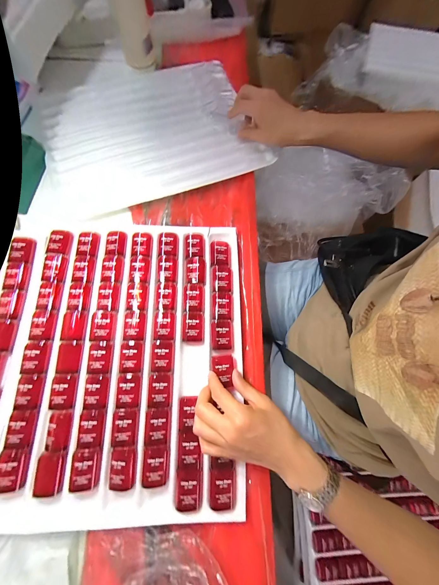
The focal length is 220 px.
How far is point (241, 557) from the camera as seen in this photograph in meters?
0.28

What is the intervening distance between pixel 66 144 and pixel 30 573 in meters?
0.62

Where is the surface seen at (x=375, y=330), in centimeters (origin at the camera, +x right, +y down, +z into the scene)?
(16.3, 4.0, 23.1)

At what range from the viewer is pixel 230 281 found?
0.34 meters

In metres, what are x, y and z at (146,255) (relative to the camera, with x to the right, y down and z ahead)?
(-0.114, -0.057, 0.344)

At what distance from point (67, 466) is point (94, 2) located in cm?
78.0

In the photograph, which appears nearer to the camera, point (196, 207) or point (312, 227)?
point (196, 207)

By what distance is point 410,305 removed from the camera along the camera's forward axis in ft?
0.67

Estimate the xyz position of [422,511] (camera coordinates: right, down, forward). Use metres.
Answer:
(0.245, 0.265, 0.267)

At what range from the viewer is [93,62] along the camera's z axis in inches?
19.33

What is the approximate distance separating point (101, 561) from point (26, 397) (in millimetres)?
206

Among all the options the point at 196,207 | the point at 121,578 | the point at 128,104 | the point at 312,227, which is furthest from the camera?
the point at 312,227

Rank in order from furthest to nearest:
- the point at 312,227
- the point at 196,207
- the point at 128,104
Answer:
the point at 312,227, the point at 128,104, the point at 196,207

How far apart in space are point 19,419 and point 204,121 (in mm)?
557

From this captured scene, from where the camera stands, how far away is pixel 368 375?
24.2 cm

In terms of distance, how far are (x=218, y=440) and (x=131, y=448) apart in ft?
0.36

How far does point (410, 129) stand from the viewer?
0.31m

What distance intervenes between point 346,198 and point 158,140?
20.35 inches

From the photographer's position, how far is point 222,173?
40.3cm

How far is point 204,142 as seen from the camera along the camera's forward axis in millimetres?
423

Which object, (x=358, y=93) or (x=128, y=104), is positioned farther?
(x=358, y=93)

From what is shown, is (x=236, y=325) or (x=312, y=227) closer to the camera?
(x=236, y=325)

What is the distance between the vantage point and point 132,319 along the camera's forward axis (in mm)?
312
